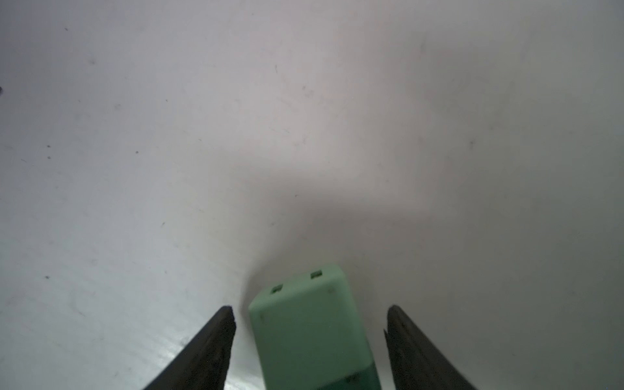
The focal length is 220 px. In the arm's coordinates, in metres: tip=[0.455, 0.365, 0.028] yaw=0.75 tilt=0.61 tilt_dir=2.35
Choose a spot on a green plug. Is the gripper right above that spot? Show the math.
Green plug: at (305, 337)
Going straight down, the gripper lands at: (308, 316)
Error right in the image ≈ -0.001 m
Error up in the image ≈ -0.004 m
Image right, in the arm's axes = (cos(yaw), sin(yaw)) = (cos(0.75), sin(0.75)) = (0.732, 0.682)
Image up, in the arm's axes = (-sin(yaw), cos(yaw)) = (-0.682, 0.732)
Move = error right * image right + error up * image up = -0.001 * (0.732, 0.682) + (-0.004) * (-0.682, 0.732) = (0.002, -0.004) m
Target = tip + move = (0.455, 0.365) + (0.002, -0.004) = (0.457, 0.361) m
Distance to move = sqrt(0.002^2 + (-0.004)^2) = 0.004 m
Lined up (within 0.02 m)? 0.004 < 0.02, so yes
